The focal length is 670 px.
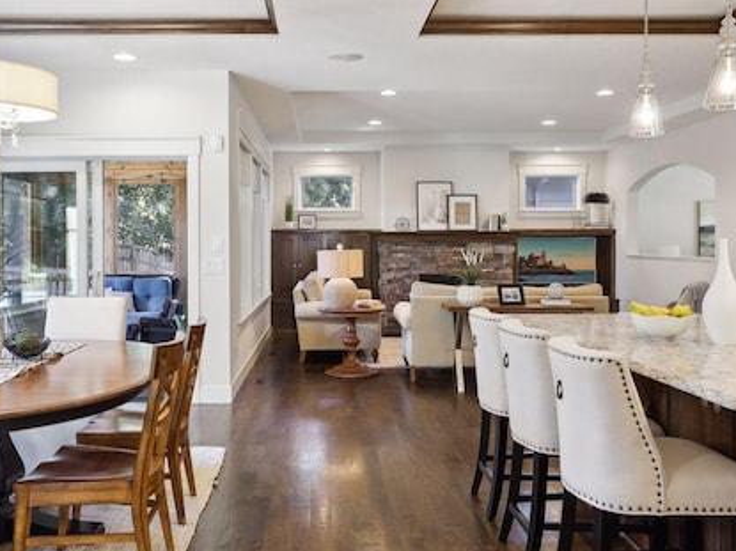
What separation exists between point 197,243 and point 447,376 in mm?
2698

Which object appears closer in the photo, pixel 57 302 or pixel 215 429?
pixel 57 302

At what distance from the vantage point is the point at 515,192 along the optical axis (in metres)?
10.3

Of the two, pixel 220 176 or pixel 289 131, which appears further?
pixel 289 131

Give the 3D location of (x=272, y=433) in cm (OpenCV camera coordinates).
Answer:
(-63, 103, 438)

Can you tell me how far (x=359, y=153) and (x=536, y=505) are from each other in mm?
8097

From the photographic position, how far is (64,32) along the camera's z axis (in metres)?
4.20

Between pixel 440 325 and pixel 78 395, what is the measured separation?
431 cm

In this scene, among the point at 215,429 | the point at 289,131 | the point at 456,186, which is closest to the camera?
the point at 215,429

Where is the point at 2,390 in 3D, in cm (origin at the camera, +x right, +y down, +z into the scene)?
(-129, 41, 228)

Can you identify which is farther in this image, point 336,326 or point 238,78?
point 336,326

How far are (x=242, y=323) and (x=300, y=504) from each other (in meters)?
3.03

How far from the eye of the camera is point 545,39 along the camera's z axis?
4.68 m

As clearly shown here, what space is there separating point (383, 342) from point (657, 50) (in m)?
4.80

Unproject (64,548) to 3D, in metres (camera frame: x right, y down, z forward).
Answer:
(-1.22, 1.10, 2.65)

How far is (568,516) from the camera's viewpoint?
226 centimetres

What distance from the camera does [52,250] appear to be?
5.34 metres

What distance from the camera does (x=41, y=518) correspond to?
2.80 meters

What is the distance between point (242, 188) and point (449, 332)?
2368 millimetres

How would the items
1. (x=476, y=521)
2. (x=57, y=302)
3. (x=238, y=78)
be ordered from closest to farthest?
1. (x=476, y=521)
2. (x=57, y=302)
3. (x=238, y=78)

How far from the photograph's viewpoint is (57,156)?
5.13m

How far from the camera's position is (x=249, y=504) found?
126 inches

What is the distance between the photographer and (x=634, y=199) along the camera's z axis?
9753mm
